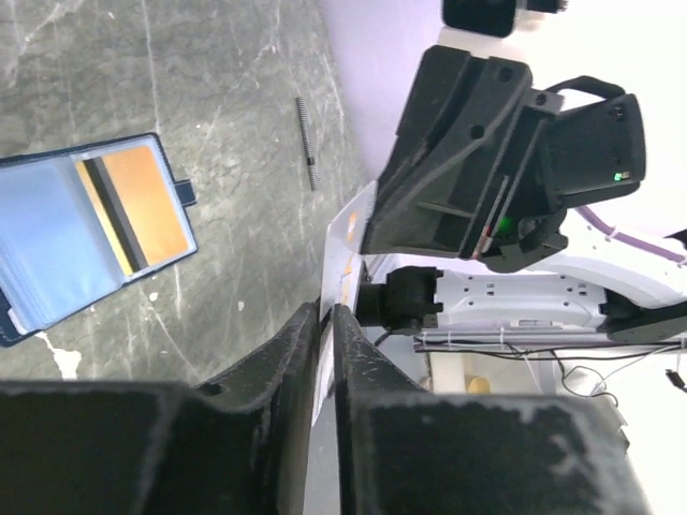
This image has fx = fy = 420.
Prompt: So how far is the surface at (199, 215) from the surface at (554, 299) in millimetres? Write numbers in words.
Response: four hundred four millimetres

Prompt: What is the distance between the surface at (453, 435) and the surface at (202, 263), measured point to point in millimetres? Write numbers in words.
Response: three hundred eighty-six millimetres

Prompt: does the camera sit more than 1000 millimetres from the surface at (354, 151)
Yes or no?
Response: no

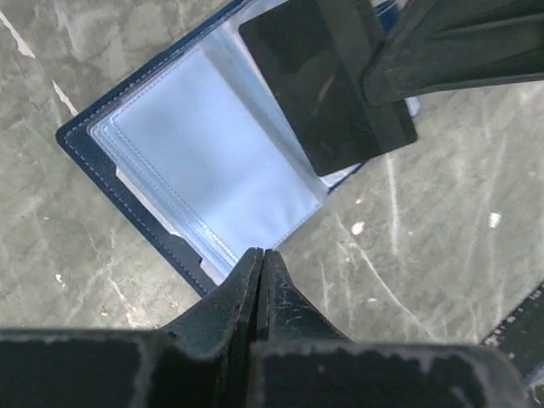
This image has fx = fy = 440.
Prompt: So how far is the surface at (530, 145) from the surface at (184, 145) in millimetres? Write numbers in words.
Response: two hundred thirty-one millimetres

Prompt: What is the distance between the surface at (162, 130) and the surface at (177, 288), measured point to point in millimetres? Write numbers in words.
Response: seventy-six millimetres

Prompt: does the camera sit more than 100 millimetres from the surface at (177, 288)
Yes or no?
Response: yes

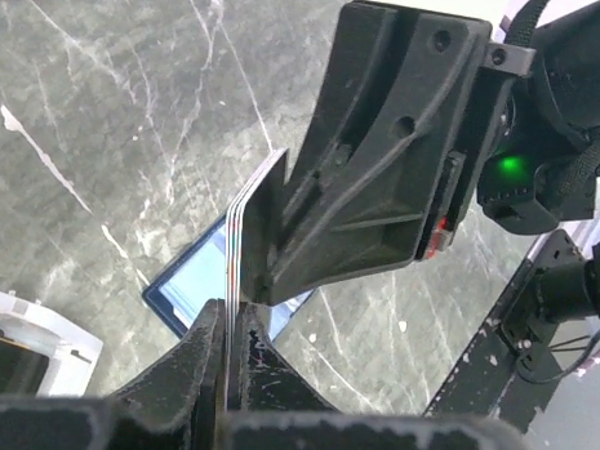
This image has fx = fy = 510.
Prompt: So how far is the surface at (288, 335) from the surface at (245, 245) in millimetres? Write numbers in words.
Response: two hundred ninety-one millimetres

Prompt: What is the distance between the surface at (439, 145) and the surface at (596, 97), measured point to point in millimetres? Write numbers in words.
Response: ninety-four millimetres

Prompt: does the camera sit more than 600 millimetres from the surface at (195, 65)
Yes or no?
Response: no

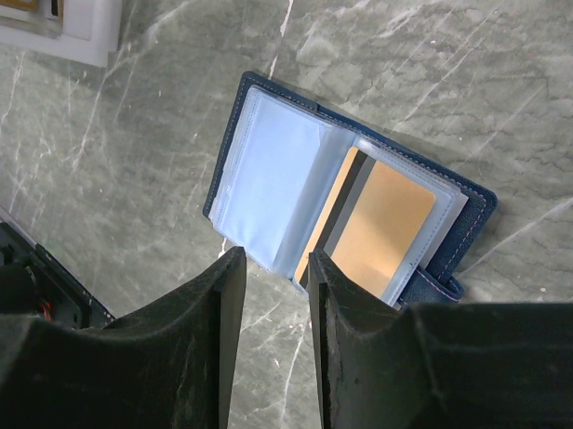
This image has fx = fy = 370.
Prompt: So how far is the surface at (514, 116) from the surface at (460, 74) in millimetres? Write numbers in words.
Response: thirty millimetres

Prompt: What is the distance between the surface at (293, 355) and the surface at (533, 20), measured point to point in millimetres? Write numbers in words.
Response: two hundred twenty millimetres

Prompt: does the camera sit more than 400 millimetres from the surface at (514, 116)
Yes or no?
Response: no

